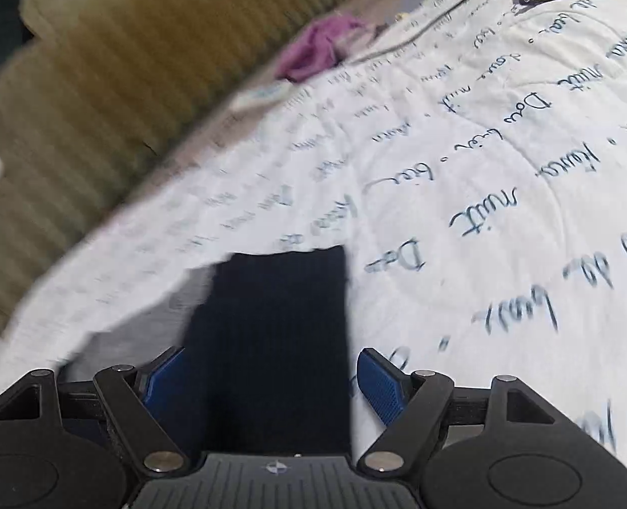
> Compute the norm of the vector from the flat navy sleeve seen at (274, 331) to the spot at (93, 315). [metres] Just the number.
0.308
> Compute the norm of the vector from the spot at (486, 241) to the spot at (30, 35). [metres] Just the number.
1.228
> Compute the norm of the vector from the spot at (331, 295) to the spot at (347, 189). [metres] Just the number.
0.095
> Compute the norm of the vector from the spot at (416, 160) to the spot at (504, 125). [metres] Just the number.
0.068
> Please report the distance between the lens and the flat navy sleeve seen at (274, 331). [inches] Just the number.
7.8
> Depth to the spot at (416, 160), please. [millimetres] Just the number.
246
